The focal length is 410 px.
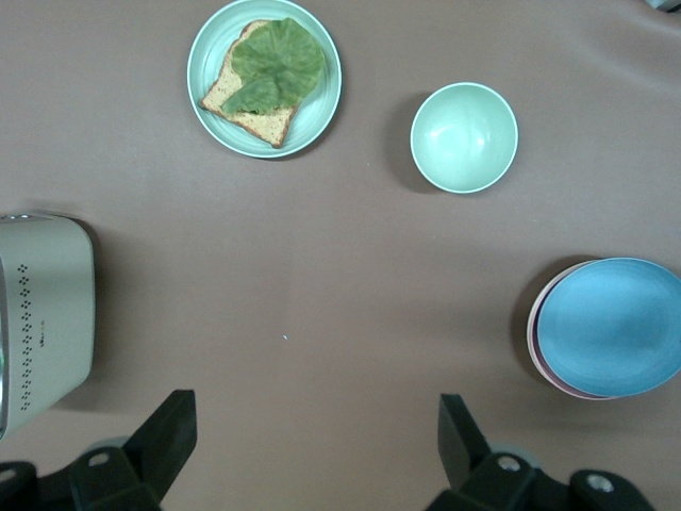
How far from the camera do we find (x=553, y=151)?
569 millimetres

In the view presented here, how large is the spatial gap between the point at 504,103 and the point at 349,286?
0.313m

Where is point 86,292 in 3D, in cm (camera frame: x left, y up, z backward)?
(35.0, -4.4, -55.6)

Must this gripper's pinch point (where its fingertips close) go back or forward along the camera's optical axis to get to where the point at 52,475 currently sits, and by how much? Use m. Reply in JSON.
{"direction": "back", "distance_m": 0.054}

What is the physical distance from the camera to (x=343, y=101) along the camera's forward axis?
557 millimetres

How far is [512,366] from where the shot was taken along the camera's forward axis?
61.1 cm

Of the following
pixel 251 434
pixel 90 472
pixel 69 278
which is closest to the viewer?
pixel 90 472

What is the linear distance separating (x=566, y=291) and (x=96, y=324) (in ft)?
2.221

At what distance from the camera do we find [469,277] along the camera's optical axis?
59.2 centimetres

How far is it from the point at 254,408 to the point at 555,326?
0.455 meters

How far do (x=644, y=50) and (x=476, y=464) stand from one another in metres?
0.666

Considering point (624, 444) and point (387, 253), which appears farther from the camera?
point (624, 444)

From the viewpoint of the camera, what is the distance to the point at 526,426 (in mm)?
624

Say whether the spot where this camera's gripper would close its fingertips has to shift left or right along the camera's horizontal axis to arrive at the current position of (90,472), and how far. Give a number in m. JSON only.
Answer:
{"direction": "left", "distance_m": 0.053}

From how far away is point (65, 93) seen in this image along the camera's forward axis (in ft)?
1.810

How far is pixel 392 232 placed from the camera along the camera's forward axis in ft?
1.910

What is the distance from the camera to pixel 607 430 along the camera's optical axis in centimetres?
62.5

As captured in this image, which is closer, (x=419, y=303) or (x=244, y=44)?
(x=244, y=44)

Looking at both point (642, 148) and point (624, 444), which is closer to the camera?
point (642, 148)

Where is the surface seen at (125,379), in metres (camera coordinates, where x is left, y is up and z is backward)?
(0.325, -0.177, -0.608)

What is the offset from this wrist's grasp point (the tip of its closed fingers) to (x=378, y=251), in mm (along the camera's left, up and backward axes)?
(-59, 74, -422)

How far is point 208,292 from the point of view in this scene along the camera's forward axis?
1.939ft

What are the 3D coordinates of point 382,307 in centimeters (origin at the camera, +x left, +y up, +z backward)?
(-5.6, -6.8, -59.7)

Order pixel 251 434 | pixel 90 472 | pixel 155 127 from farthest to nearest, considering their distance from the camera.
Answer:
pixel 251 434 > pixel 155 127 > pixel 90 472

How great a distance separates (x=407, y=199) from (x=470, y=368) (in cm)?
26.8

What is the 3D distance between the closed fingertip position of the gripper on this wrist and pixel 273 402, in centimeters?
48.5

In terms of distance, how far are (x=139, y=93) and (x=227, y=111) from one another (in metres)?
0.134
